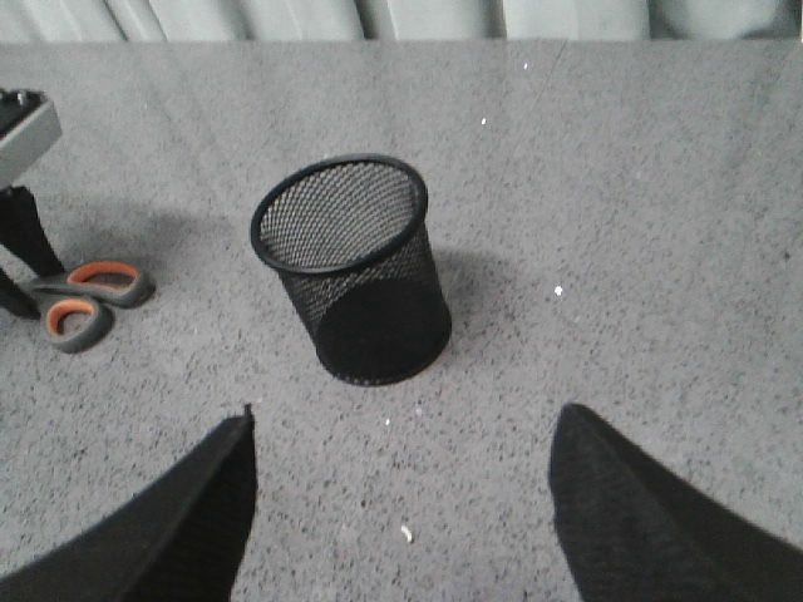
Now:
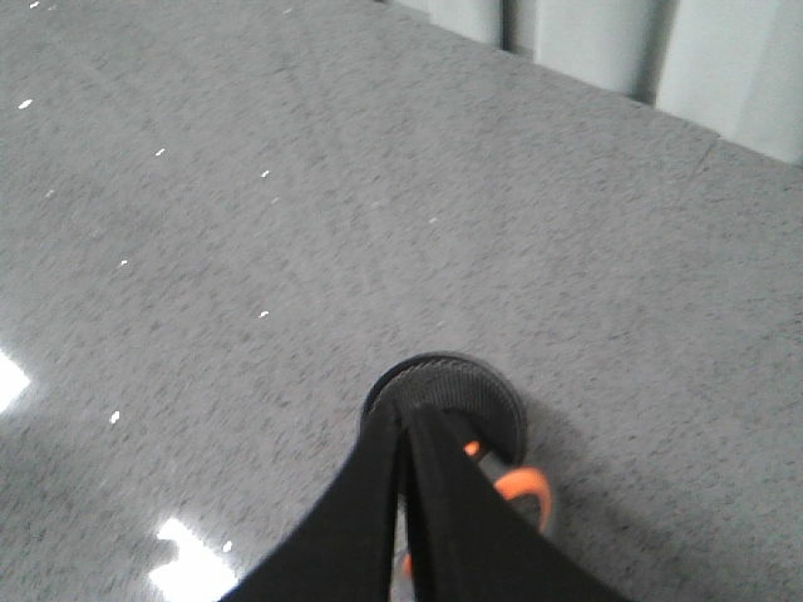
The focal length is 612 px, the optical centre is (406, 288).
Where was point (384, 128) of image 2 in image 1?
[268, 110]
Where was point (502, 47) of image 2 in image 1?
[365, 38]
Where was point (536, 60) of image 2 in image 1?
[397, 38]
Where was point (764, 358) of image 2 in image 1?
[660, 160]
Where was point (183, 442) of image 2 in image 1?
[84, 385]
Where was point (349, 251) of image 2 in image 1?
[247, 196]
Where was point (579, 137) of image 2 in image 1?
[447, 72]
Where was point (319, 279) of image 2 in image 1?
[220, 223]
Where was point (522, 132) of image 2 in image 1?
[396, 81]
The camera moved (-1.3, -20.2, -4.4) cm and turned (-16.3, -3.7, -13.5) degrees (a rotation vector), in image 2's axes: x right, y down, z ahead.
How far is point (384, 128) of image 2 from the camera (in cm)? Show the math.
Match in image 1: (268, 110)
Lens distortion: small
With the camera's turn undone = (268, 110) rotated by (16.3, 3.7, 13.5) degrees = (366, -125)
Shift in y = -125 − 128 = -253 px
Pixels from centre = -125 − 288 = -413 px
Depth = (focal length × move down − pixels from centre × move ahead) ÷ shift = (612 × (-20.2) − (-413) × (-4.4)) ÷ (-253) = (-12362.4 − 1817.2) ÷ (-253) = -14179.6 ÷ (-253) = 56.0 cm
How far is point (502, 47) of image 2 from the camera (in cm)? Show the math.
Match in image 1: (365, 38)
Lens distortion: small
With the camera's turn undone = (365, 38) rotated by (16.3, 3.7, 13.5) degrees = (494, -196)
Shift in y = -196 − 47 = -243 px
Pixels from centre = -196 − 288 = -484 px
Depth = (focal length × move down − pixels from centre × move ahead) ÷ shift = (612 × (-20.2) − (-484) × (-4.4)) ÷ (-243) = (-12362.4 − 2129.6) ÷ (-243) = -14492 ÷ (-243) = 59.6 cm
